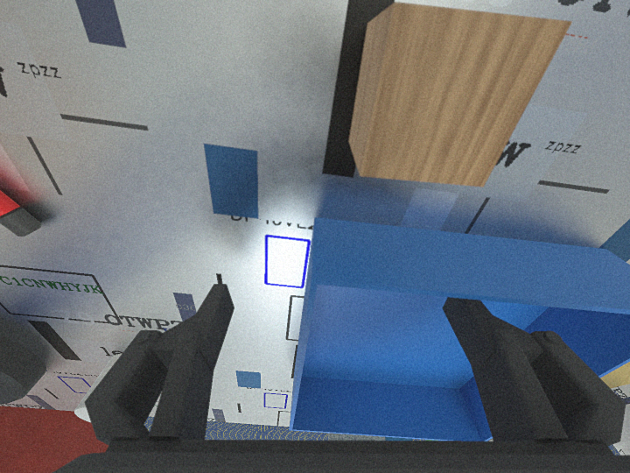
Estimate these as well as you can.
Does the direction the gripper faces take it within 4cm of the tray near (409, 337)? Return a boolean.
False

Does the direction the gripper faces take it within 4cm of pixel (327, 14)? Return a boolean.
False

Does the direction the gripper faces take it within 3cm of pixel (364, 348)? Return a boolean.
False

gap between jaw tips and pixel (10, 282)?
Looks like 18.5cm.

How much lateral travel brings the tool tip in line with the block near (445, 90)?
I'd say 1.6cm right.

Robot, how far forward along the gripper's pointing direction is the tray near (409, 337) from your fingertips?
Looks like 1.3cm.

